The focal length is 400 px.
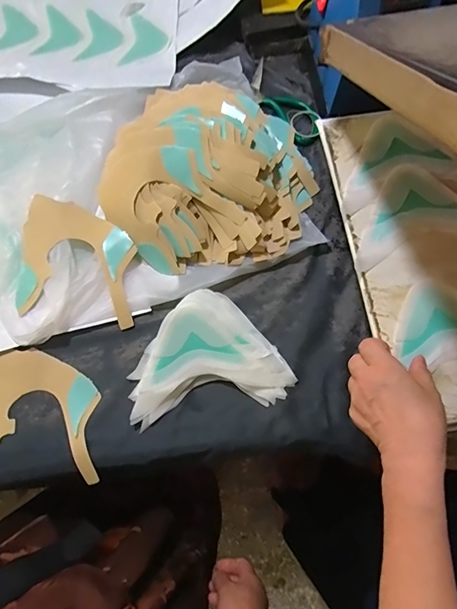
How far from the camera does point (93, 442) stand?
529 mm

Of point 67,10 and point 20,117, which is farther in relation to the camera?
point 67,10

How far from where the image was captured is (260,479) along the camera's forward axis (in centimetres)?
122.7

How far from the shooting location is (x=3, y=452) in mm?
532

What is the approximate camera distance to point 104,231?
58.5 cm

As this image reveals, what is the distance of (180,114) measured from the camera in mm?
542

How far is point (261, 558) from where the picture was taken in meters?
1.18

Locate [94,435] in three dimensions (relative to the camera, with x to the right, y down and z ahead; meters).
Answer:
(-0.177, 0.172, 0.531)

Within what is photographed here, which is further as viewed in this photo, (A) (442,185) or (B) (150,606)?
(A) (442,185)

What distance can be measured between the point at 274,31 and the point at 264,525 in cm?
121.2

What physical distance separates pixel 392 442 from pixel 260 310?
0.27 meters

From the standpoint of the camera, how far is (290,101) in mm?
637

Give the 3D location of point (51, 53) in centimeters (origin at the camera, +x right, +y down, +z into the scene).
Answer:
(-29.7, -42.1, 67.5)

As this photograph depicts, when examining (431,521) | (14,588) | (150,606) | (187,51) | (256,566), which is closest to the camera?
(431,521)

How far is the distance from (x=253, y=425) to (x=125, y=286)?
26.1 centimetres

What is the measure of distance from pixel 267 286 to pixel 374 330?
7.18 inches

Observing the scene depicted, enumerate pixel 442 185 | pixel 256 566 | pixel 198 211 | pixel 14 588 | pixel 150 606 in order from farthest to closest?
pixel 256 566
pixel 198 211
pixel 442 185
pixel 150 606
pixel 14 588

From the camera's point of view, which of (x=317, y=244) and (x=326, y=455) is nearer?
(x=317, y=244)

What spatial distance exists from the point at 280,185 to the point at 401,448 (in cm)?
39.8

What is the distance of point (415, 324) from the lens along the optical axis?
1.446ft

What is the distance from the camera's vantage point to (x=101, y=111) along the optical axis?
2.040 ft

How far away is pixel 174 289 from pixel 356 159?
0.959 ft

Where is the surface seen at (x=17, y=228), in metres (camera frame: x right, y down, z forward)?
(-0.309, -0.112, 0.590)
